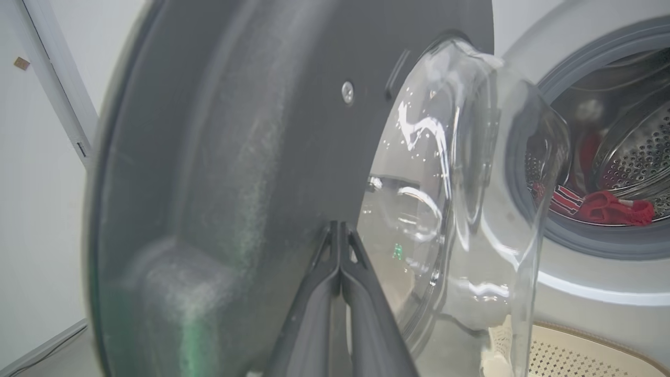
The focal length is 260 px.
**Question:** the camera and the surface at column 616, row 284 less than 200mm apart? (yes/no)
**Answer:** No

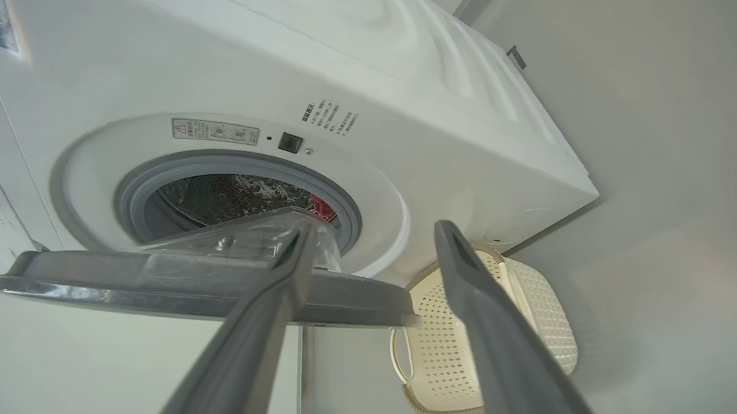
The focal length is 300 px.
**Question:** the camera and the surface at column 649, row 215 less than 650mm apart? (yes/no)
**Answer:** Yes

